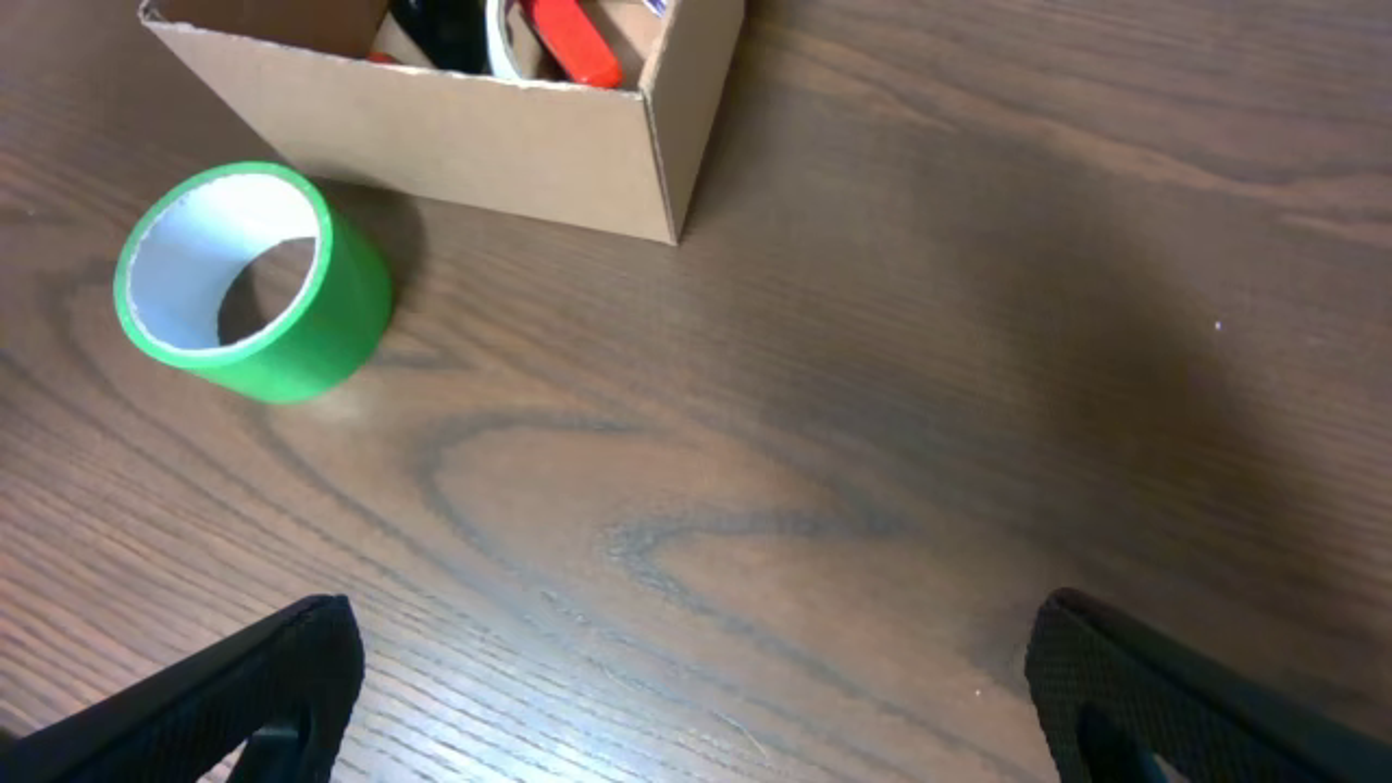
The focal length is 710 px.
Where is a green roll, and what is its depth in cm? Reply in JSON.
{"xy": [249, 205], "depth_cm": 30.3}
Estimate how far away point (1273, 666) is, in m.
0.247
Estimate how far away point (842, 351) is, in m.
0.293
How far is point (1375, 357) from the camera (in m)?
0.276
